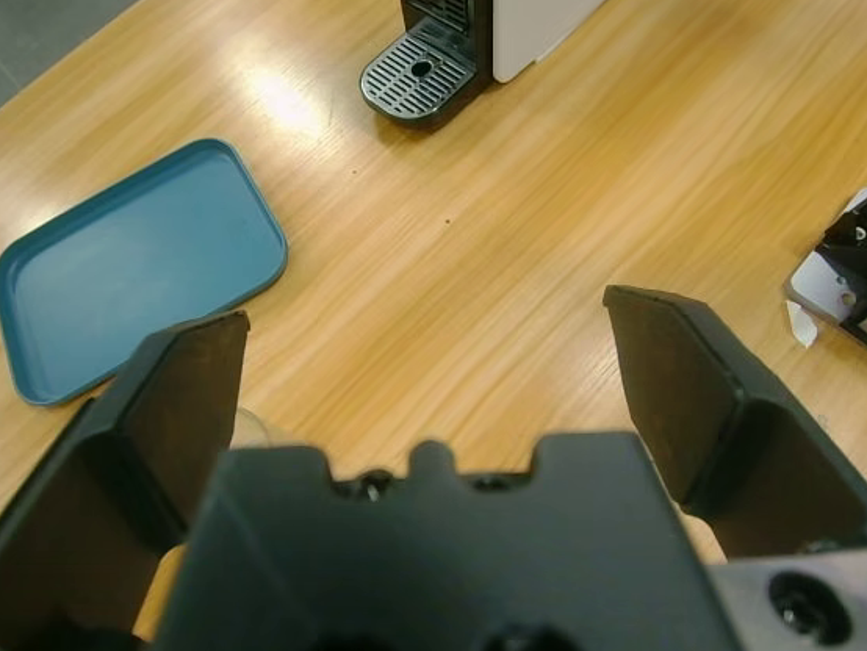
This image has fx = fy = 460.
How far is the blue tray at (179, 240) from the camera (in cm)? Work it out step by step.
Actual span: about 24.3 cm
Opposite edges: (6, 340), (260, 196)
Span in pixels = sqrt((260 - 6)^2 + (340 - 196)^2) = 292 px
Depth = focal length * actual span / span in pixels = 460 * 24.3 / 292 = 38.3 cm
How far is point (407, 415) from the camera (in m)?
0.327
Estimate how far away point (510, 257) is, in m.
0.358
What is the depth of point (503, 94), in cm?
41.0
